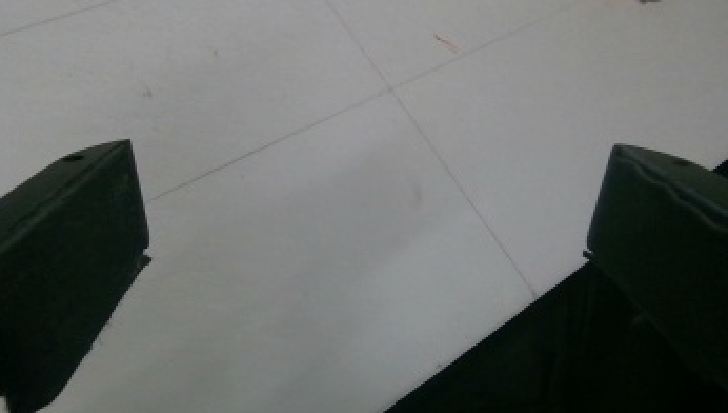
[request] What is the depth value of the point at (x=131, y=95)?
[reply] approximately 17cm
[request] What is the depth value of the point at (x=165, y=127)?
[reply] approximately 17cm
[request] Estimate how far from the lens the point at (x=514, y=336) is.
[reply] approximately 18cm
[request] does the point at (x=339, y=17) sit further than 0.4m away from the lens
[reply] nope
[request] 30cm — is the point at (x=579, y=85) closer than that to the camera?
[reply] yep
